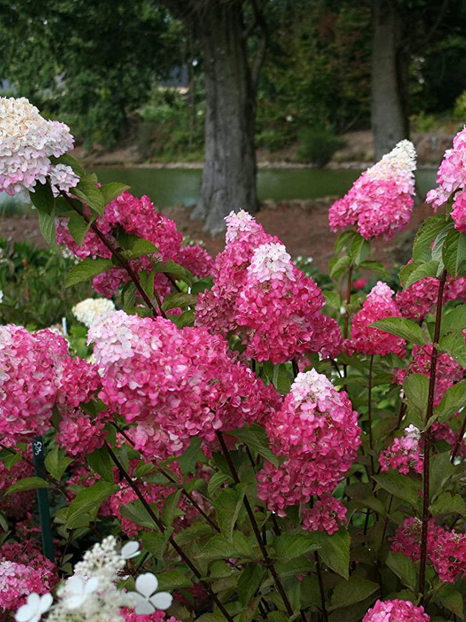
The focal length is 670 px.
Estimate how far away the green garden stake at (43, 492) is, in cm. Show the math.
Edges: (37, 436), (49, 559)
True size ≈ 30.4 cm
Apparent size = √((49 − 37)² + (559 − 436)²) = 124 px
Depth = focal length × true size ÷ apparent size = 670 × 30.4 ÷ 124 = 164.3 cm
